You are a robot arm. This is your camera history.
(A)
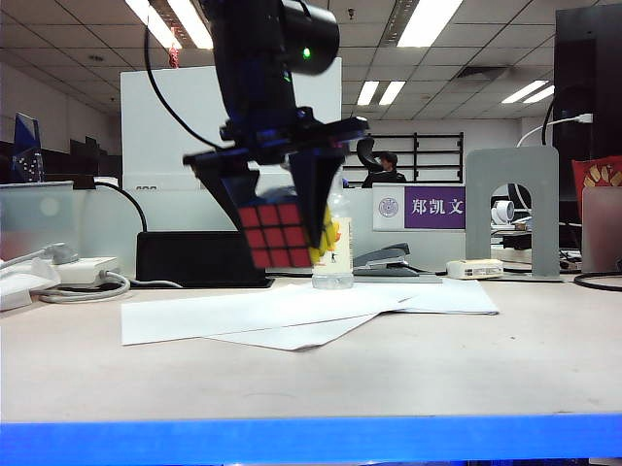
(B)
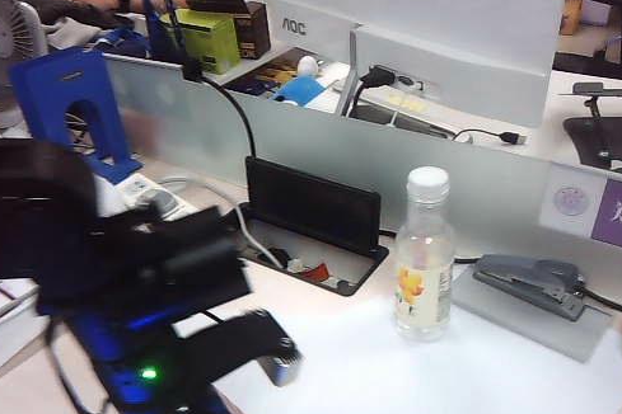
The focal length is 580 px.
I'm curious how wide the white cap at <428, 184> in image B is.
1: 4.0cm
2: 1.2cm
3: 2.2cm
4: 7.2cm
1
